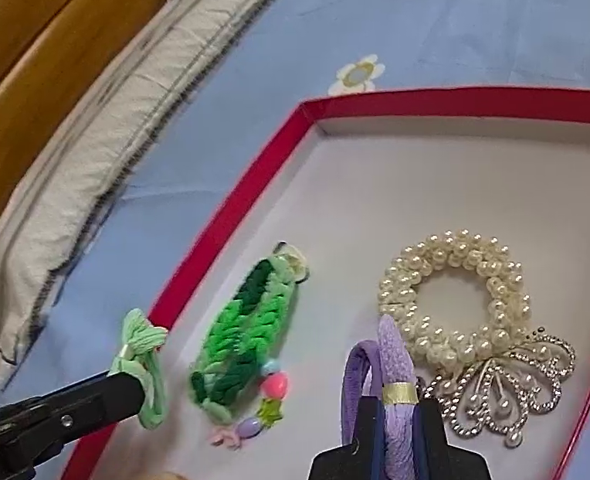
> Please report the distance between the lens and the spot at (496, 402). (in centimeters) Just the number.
13.5
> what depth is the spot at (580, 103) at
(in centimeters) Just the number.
16.7
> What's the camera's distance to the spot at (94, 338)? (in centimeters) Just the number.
34.6
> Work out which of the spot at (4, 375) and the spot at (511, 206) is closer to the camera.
spot at (511, 206)
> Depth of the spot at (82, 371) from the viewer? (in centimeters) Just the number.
32.8
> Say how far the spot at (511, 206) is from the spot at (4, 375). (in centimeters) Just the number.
50.2
